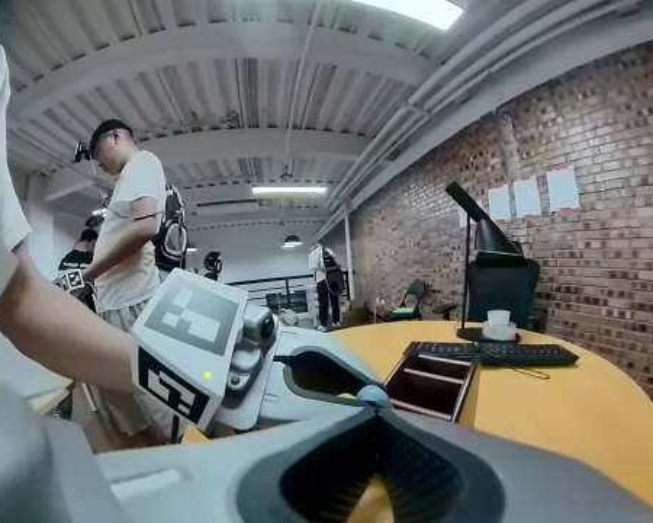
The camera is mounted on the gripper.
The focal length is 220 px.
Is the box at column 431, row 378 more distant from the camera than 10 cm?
yes

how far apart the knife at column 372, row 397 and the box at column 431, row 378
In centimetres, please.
roughly 13 cm

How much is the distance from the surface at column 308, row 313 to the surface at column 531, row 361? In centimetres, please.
roughly 425 cm

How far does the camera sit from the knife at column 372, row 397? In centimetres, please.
roughly 15 cm

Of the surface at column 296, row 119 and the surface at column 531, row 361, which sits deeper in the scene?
the surface at column 296, row 119

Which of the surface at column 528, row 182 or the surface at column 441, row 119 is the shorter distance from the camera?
the surface at column 528, row 182

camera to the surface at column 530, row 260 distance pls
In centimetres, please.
roughly 103 cm

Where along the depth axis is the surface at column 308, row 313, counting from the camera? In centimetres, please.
roughly 441 cm

